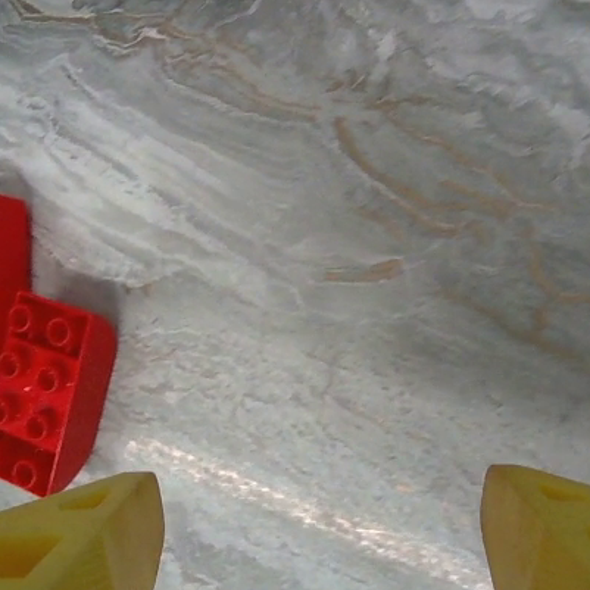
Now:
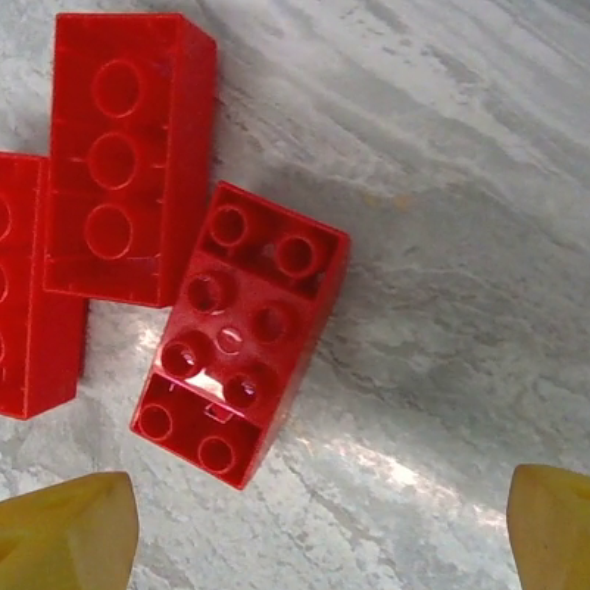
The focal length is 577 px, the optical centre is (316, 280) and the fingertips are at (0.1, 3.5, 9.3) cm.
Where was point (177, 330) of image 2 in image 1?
out of view
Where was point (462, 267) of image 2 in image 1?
[187, 326]
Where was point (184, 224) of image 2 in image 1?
[1, 320]
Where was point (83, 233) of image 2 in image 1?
out of view
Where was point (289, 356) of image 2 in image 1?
[64, 400]
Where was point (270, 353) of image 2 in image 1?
[52, 399]
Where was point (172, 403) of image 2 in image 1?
out of view
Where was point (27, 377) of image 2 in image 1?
out of view
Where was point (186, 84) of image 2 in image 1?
out of view
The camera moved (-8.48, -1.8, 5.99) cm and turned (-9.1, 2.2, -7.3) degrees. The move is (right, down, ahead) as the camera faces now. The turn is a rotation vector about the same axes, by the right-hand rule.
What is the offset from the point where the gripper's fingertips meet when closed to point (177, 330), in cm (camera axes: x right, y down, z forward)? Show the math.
Same point in image 1: out of view, so can't triangulate
Depth ≈ 13.0 cm
Right of the camera = (x - centre x) · depth / focal length = (177 - 316) · 13.0 / 577 = -3.1 cm
Down from the camera = (y - centre y) · depth / focal length = (330 - 280) · 13.0 / 577 = 1.1 cm
From the fingertips = (right, down, depth) - fingertips = (-3.1, 1.1, 13.0) - (0.1, 3.5, 9.3) = (-3.2, -2.4, 3.7) cm
Is that point where the fingertips would close? no
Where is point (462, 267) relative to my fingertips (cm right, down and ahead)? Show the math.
Same point in image 1: (187, 326)
Lens distortion: small
Corrected for the turn = (187, 326) rotated by (9.1, -2.2, 7.3) degrees = (164, 216)
Disparity in x = 164 - 462 = -298 px
Pixels from centre = 164 - 316 = -152 px
Depth = (focal length · move right - pixels from centre · move ahead) / disparity = (577 · (-8.48) - (-152) · 5.99) / (-298) = (-4892.96 - (-910.48)) / (-298) = -3982.48 / (-298) = 13.4 cm
Right of the camera = (x - centre x) · depth / focal length = (462 - 316) · 13.4 / 577 = 3.4 cm
Down from the camera = (y - centre y) · depth / focal length = (267 - 280) · 13.4 / 577 = -0.3 cm
From the fingertips = (right, down, depth) - fingertips = (3.4, -0.3, 13.4) - (0.1, 3.5, 9.3) = (3.3, -3.8, 4.1) cm
Is that point where the fingertips would close? no
